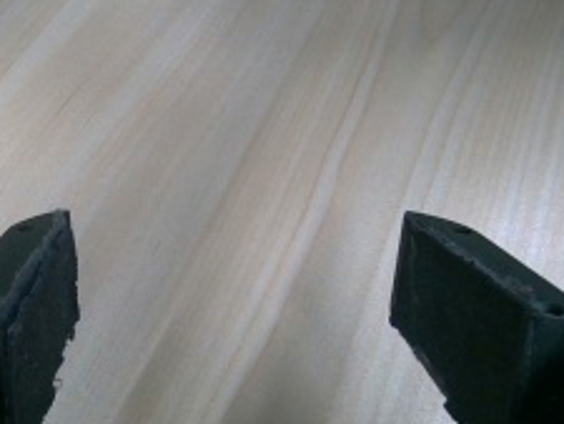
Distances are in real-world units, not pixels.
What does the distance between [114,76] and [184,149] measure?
0.121ft

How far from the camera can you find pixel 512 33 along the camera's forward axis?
198 mm

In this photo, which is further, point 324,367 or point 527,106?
point 527,106

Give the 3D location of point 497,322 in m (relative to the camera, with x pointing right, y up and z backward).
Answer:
(0.029, -0.015, -0.080)

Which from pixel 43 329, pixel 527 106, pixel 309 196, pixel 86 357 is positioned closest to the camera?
pixel 43 329

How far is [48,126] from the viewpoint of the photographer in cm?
16.0

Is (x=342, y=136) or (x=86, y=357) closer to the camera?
(x=86, y=357)

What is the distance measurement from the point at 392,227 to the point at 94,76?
0.341 feet

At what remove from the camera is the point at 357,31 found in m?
0.19

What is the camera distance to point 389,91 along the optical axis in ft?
0.59

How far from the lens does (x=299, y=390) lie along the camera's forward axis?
5.34 inches

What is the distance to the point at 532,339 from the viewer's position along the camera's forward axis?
0.242 ft

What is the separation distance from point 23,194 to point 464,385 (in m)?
0.12

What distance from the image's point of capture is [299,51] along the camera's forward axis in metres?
0.18

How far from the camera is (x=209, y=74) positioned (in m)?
0.18

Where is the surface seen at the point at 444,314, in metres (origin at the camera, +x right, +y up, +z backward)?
(0.025, -0.016, -0.091)

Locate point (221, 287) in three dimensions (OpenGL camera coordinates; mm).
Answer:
(-16, -20, -145)

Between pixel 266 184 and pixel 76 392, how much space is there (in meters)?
0.08

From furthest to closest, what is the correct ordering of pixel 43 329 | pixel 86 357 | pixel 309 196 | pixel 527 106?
pixel 527 106 > pixel 309 196 > pixel 86 357 > pixel 43 329

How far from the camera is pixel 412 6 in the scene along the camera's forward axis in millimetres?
199

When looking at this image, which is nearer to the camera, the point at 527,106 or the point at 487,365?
the point at 487,365

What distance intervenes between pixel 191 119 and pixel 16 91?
5.8cm

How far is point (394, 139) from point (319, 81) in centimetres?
3.0
